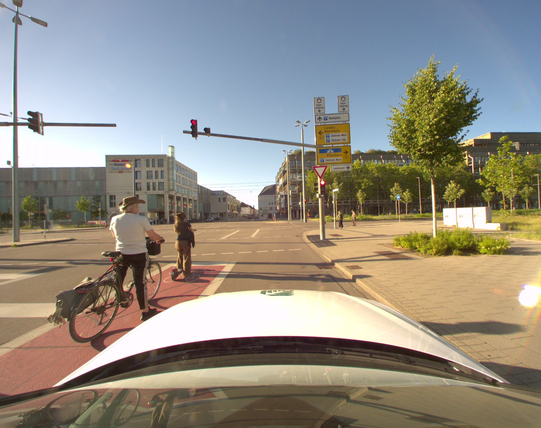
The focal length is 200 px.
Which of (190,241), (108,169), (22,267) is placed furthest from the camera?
(108,169)

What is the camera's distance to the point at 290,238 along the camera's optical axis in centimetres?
1210

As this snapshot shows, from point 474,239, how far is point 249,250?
7.51 meters

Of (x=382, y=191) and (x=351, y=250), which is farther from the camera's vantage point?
(x=382, y=191)

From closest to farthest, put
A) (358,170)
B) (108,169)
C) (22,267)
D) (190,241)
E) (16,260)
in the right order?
(190,241), (22,267), (16,260), (358,170), (108,169)

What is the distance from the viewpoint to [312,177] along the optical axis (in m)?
56.0

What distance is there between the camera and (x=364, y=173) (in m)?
57.9

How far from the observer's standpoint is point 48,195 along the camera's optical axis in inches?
2323

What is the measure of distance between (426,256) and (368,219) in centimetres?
2533

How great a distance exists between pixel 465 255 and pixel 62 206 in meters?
86.3

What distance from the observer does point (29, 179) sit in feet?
192

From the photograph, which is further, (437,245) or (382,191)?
(382,191)

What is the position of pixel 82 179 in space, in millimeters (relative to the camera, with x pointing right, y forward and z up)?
(-56875, 59923, 9702)

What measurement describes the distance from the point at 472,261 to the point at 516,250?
228 cm

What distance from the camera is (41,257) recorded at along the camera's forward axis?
25.0ft

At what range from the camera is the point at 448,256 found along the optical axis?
5800 mm

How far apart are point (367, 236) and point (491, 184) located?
1546 centimetres

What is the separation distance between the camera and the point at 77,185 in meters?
59.6

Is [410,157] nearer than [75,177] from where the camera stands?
Yes

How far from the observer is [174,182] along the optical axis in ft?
206

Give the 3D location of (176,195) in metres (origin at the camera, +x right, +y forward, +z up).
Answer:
(-32.86, 67.77, 5.62)

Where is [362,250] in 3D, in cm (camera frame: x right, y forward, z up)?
(326, 749, -138)

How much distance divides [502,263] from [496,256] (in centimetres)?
92
